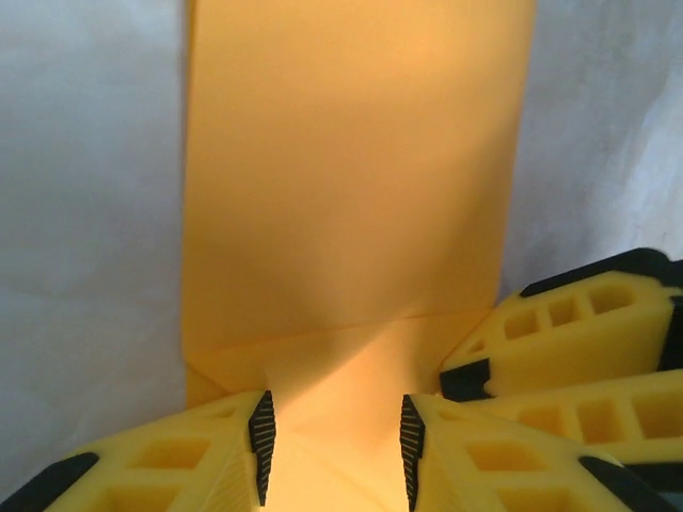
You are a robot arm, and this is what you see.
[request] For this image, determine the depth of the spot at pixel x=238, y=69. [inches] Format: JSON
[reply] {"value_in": 3.1}
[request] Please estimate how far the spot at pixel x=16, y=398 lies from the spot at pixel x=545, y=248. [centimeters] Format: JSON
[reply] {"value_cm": 15.4}
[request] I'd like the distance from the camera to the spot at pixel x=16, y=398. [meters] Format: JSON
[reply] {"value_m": 0.068}
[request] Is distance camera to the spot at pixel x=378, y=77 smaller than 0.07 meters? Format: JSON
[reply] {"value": false}
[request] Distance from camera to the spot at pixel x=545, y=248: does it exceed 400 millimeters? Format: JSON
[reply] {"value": false}
